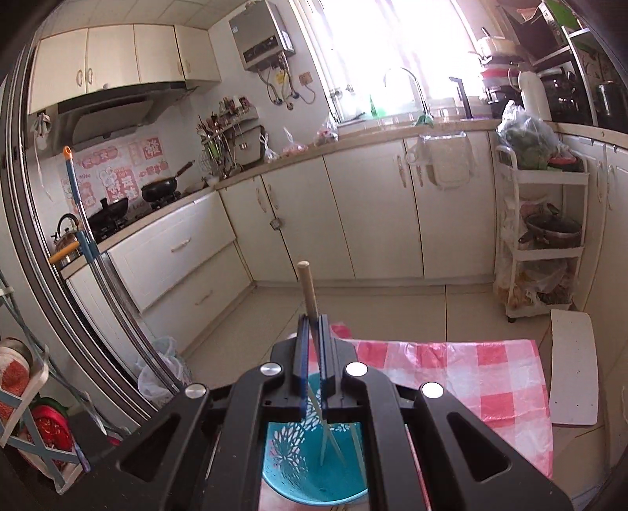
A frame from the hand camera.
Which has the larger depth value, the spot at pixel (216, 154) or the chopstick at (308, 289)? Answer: spot at pixel (216, 154)
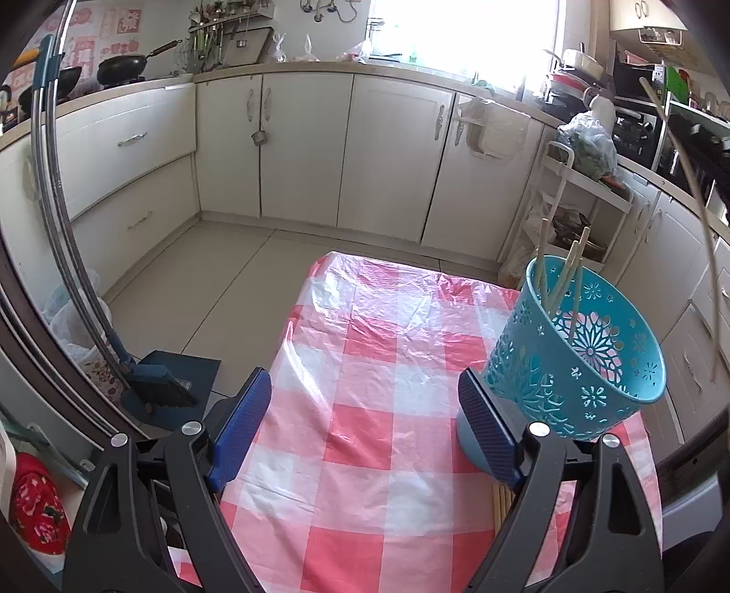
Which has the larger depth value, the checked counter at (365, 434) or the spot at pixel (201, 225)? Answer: spot at pixel (201, 225)
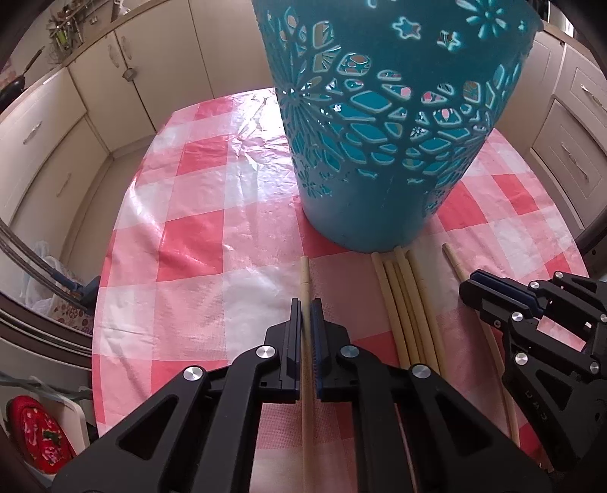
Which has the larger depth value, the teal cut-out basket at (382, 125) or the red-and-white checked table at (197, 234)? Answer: red-and-white checked table
